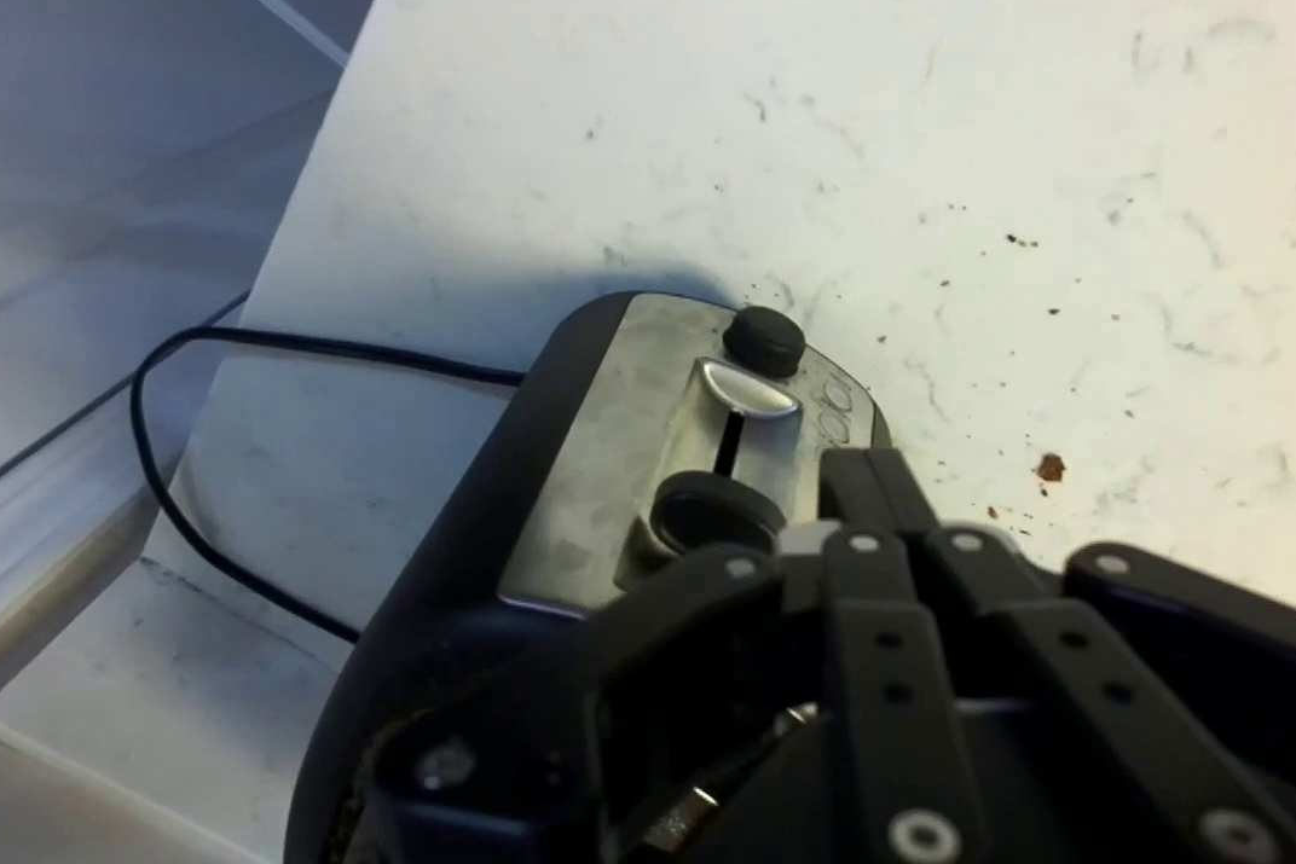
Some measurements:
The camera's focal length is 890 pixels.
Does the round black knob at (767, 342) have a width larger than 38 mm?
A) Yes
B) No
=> B
